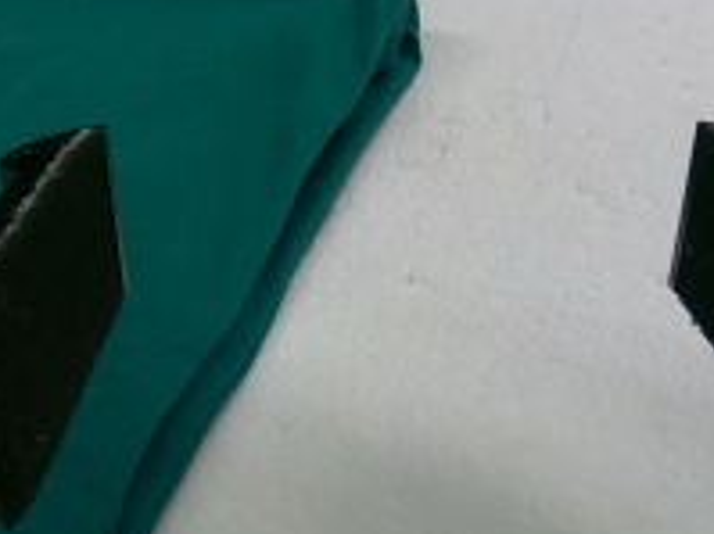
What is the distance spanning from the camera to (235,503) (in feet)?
0.500

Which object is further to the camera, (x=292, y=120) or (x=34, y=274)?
(x=292, y=120)

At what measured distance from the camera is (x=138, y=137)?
220 mm

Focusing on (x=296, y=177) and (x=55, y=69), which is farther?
(x=55, y=69)

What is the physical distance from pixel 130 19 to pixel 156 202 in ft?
0.303

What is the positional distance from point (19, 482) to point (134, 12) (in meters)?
0.218

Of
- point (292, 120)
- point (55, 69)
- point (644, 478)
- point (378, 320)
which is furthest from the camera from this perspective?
point (55, 69)

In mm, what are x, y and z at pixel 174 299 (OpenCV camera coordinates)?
(-43, 7, 181)

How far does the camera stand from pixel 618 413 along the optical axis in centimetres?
15.5

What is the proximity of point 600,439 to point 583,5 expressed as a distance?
0.490 ft

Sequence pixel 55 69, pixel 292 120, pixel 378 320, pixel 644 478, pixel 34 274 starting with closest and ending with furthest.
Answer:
pixel 34 274, pixel 644 478, pixel 378 320, pixel 292 120, pixel 55 69

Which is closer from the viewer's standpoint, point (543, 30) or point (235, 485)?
point (235, 485)

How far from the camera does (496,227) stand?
189 mm

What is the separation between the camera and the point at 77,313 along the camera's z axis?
9.5 cm

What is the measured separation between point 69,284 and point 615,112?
0.163 meters

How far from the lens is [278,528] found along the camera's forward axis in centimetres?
14.8

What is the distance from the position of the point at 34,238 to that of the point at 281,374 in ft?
0.303

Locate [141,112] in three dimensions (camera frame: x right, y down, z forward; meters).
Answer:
(-0.064, -0.046, 0.228)

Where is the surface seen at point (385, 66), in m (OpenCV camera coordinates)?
(0.008, -0.060, 0.229)

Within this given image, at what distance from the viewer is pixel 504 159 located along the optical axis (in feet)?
0.669

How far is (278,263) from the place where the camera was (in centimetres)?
18.9

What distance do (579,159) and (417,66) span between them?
6.0cm

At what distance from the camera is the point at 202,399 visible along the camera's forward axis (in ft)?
0.547
